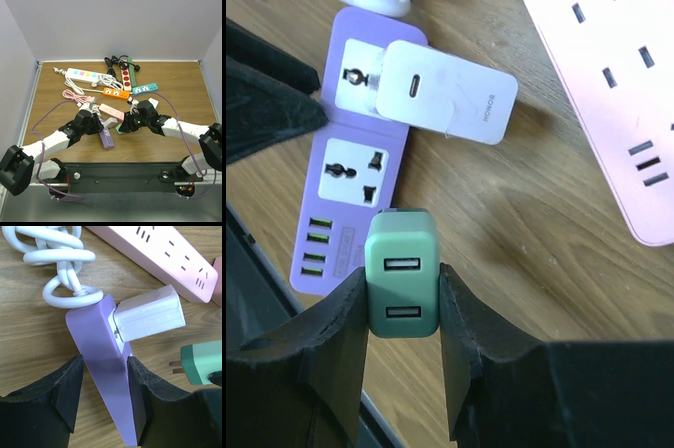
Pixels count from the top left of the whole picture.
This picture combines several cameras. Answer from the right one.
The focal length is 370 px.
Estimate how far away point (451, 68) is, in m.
0.141
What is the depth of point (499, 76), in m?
0.146
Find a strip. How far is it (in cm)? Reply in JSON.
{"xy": [356, 140], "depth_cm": 19.8}
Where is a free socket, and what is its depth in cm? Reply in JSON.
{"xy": [350, 169], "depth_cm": 20.5}
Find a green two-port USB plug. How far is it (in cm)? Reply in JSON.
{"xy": [403, 283], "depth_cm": 12.7}
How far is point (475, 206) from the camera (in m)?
0.207
